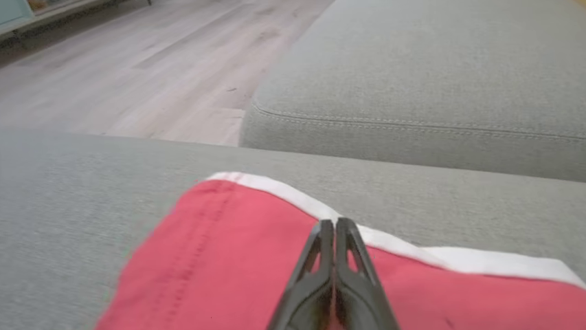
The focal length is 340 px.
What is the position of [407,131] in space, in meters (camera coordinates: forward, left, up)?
(0.359, -0.122, 0.036)

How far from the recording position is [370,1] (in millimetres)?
678

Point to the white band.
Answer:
[475, 262]

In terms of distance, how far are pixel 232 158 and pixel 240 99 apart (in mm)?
1012

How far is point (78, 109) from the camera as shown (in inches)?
51.82

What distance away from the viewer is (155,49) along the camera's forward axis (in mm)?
1810

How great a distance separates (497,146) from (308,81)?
22.7cm

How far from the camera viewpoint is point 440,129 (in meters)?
0.35

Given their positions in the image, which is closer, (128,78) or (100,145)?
(100,145)

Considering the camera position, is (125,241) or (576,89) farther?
(576,89)

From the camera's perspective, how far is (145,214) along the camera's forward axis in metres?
0.21

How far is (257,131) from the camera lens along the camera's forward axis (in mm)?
424

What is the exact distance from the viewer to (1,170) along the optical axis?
28.1 centimetres

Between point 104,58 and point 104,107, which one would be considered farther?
point 104,58

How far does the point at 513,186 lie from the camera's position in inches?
7.86

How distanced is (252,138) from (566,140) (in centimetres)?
33.9

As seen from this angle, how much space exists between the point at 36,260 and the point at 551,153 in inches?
16.34

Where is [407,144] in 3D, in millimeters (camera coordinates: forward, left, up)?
(358, -123, 22)
